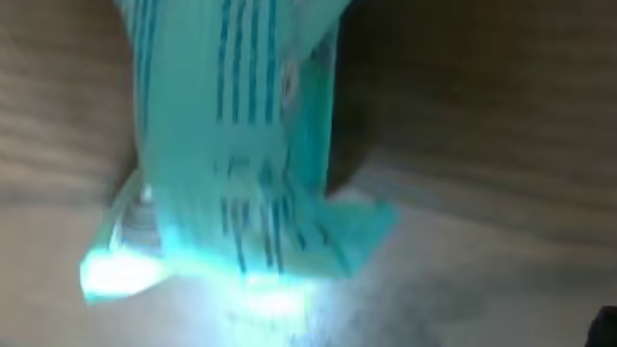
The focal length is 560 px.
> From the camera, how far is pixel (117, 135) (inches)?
6in
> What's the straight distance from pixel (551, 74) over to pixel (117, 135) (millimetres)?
116mm
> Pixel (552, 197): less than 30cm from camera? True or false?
true
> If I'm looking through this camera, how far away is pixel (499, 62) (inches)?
6in
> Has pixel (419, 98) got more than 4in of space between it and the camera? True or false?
true
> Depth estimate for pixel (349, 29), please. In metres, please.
0.15m
